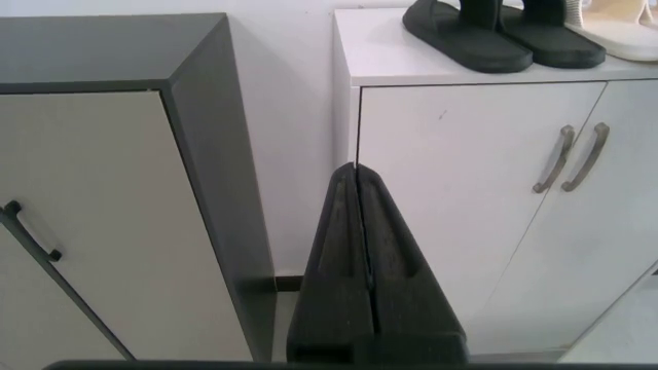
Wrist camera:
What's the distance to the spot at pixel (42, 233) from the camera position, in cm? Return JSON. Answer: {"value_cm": 39.0}
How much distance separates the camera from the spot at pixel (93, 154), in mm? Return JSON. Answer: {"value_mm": 330}
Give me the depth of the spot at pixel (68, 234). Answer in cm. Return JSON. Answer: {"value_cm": 39.4}
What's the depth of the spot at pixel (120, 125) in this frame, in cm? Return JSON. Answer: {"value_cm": 31.3}
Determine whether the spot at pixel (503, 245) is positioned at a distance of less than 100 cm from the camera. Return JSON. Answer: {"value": true}
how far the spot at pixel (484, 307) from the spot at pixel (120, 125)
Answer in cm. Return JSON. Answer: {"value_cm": 57.5}
